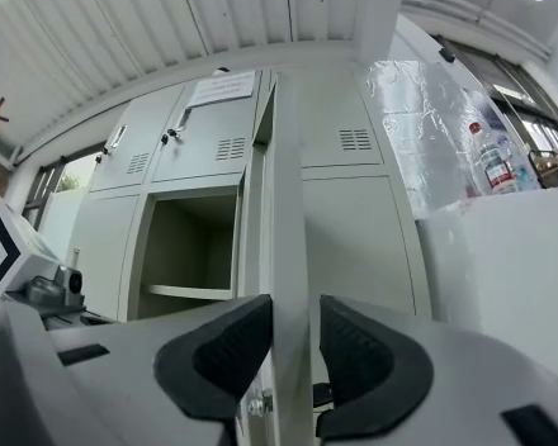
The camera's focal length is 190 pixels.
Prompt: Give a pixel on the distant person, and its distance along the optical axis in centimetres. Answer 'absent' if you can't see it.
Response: absent

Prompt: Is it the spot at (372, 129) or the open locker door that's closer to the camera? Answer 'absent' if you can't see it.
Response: The open locker door, I think.

